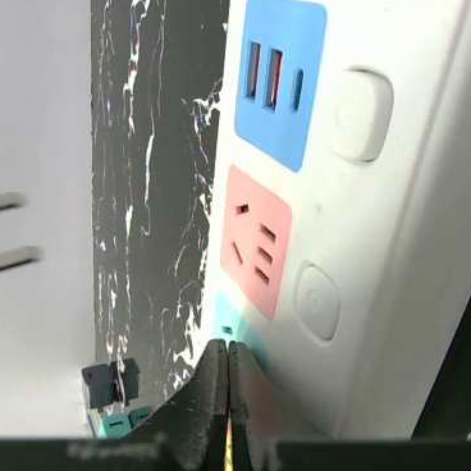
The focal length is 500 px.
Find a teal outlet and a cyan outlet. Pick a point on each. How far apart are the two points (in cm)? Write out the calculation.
Teal outlet: at (232, 327), depth ≈ 15.5 cm
Cyan outlet: at (283, 41), depth ≈ 10.8 cm
Difference in the image plane ≈ 6.7 cm
Depth difference = 15.5 − 10.8 = 4.7 cm
Straight-line distance = √(difference in the image plane² + depth difference²) = √(6.7² + 4.7²) = 8.2 cm
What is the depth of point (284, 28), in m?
0.11
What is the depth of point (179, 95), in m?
0.24
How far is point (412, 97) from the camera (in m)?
0.08
